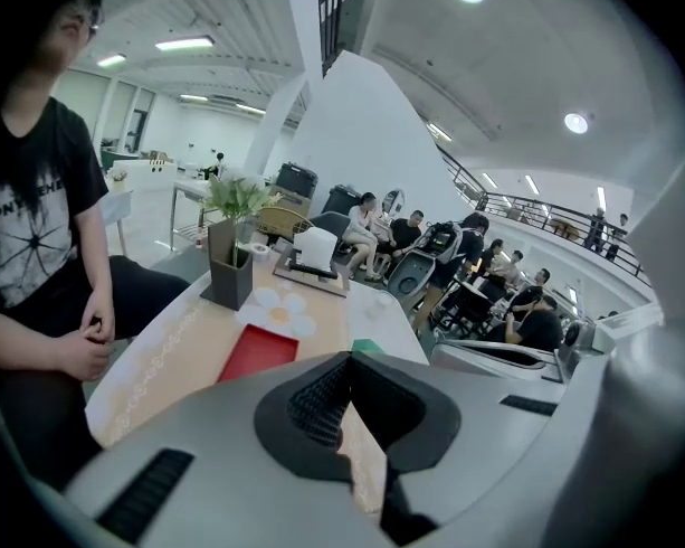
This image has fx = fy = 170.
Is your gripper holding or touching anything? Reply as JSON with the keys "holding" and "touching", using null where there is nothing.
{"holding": null, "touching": null}
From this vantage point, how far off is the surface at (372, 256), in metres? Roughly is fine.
2.1
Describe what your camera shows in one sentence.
A table with a flower-patterned mat, a red tray and a potted plant stands in a large white indoor space, with a person in a black T-shirt sitting on the left and a group of people in the background.
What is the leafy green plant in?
The plant is in a dark pot on the table.
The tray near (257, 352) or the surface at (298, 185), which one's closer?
tray near (257, 352)
